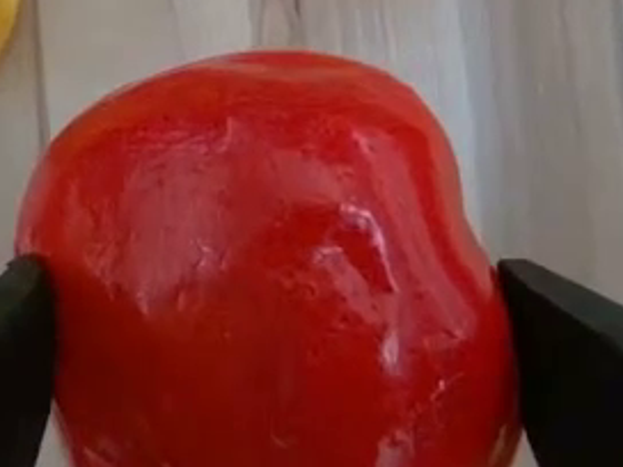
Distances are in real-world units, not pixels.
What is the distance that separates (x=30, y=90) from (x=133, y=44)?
0.023 metres

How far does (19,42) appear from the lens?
139 millimetres

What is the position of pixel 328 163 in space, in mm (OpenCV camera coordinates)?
(2, -9, 91)

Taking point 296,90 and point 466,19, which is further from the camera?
point 466,19

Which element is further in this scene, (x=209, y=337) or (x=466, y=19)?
(x=466, y=19)

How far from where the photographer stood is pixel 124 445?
92 millimetres

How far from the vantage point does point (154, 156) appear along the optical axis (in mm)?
92

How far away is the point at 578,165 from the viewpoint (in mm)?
156

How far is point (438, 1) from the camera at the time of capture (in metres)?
0.150

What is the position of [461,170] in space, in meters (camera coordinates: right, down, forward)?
(0.029, -0.013, 0.153)

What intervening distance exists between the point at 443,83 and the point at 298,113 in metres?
0.065

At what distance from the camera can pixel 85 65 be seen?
0.141 m

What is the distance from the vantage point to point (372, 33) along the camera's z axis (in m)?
0.148

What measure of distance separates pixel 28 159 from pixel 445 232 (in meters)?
0.087

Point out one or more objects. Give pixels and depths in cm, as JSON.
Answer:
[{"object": "red tomato", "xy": [266, 314], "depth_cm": 8.8}]

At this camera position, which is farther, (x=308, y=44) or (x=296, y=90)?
(x=308, y=44)

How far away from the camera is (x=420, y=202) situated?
0.310 feet
